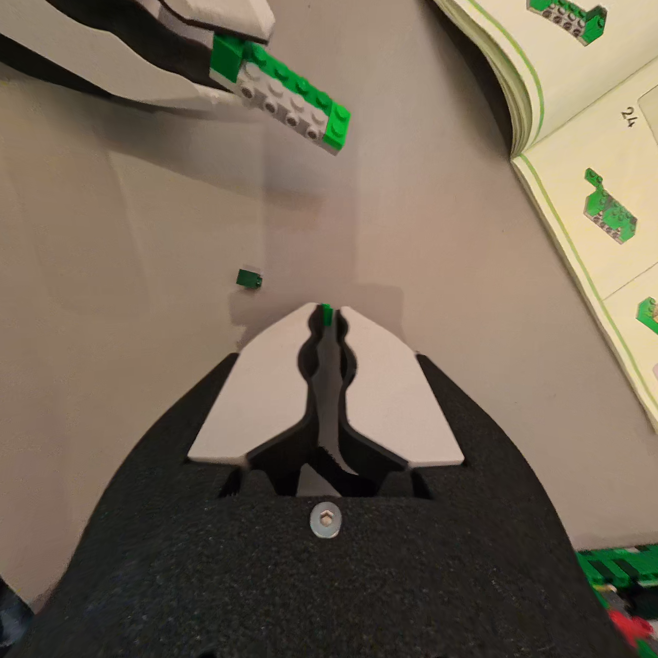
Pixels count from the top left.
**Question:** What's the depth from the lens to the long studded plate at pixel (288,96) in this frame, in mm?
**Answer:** 95 mm

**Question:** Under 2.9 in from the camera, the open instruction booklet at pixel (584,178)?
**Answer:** no

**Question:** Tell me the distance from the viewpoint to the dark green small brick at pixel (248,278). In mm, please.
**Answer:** 141 mm

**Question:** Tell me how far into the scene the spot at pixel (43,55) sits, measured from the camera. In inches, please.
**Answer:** 3.8 in

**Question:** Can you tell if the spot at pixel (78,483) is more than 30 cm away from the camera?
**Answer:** no

